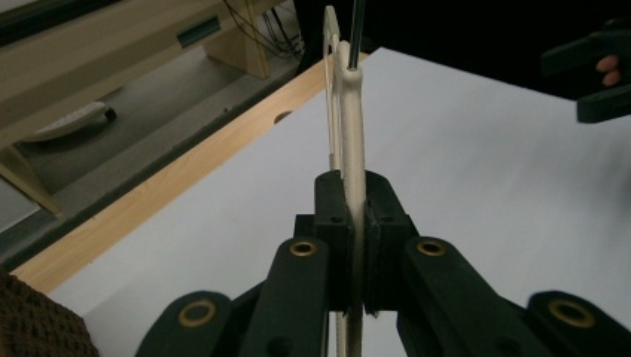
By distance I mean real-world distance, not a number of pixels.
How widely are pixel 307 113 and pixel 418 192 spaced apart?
0.747ft

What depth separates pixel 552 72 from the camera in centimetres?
33.9

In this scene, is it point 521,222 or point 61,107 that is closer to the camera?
point 521,222

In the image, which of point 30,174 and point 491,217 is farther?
point 30,174

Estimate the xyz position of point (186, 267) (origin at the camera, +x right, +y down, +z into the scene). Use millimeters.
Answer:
(-148, 101, 368)

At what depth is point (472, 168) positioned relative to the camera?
408 millimetres

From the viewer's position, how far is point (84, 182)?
1.41 metres

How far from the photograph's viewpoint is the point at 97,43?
45.75 inches

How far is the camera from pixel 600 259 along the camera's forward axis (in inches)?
12.29

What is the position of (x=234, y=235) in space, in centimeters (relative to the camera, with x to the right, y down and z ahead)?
(-9.8, 6.9, 38.8)

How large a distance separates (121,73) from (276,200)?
1196 millimetres

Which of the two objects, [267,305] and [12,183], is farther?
[12,183]

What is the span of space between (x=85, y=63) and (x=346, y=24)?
100.5 cm

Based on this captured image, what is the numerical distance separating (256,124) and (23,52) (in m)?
1.02

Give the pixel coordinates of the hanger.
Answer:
[353,125]

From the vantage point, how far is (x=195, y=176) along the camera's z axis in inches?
19.41

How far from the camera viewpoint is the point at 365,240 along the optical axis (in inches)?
3.32

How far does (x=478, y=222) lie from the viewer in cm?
35.8
